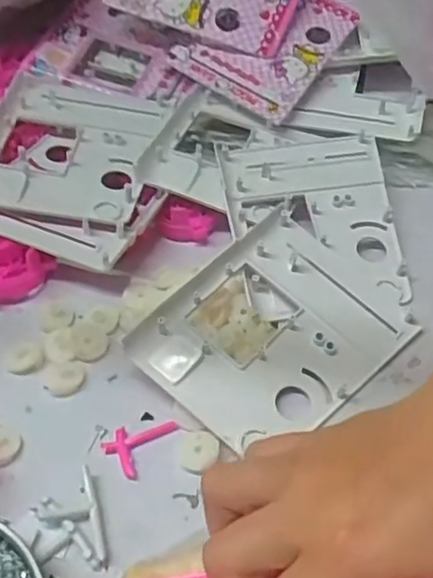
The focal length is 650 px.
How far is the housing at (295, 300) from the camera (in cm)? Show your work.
Edge pixels: (195, 418), (360, 261)
Real span: about 13.9 cm
Span in the image = sqrt((360 - 195)^2 + (418 - 261)^2) = 228 px
Distance from the camera = focal length * real span / span in the image = 650 * 13.9 / 228 = 39.6 cm
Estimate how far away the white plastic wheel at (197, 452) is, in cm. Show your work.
Edge pixels: (199, 430), (199, 475)
Real span: about 2.4 cm
Span in the image = 475 - 430 = 45 px
Distance from the camera = focal length * real span / span in the image = 650 * 2.4 / 45 = 34.7 cm
